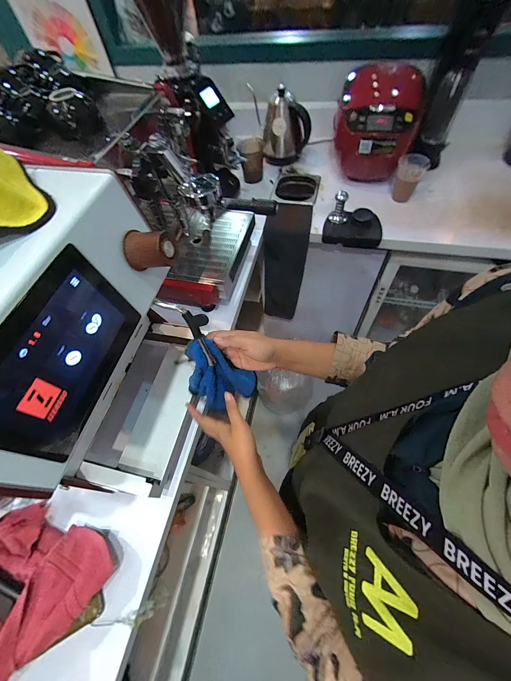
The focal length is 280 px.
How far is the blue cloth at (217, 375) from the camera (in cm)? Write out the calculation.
Endpoints: (186, 347), (252, 396)
Actual size ~ 15.6 cm
Size in the image = sqrt((252 - 186)**2 + (396 - 347)**2) = 82 px
Depth = focal length * actual size / size in the image = 280 * 15.6 / 82 = 53.3 cm
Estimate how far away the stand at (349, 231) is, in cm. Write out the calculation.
Endpoints: (322, 229), (382, 229)
Actual size ~ 18.8 cm
Size in the image = 382 - 322 = 60 px
Depth = focal length * actual size / size in the image = 280 * 18.8 / 60 = 87.7 cm
